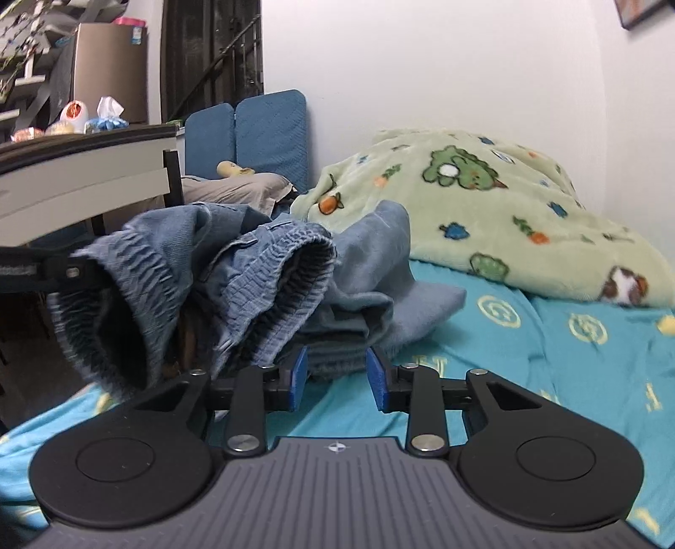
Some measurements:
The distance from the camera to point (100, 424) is 0.047 m.
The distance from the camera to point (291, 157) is 1.189 m.
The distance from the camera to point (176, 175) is 0.724 m.
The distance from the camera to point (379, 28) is 0.945 m.
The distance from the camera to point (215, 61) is 1.283 m.
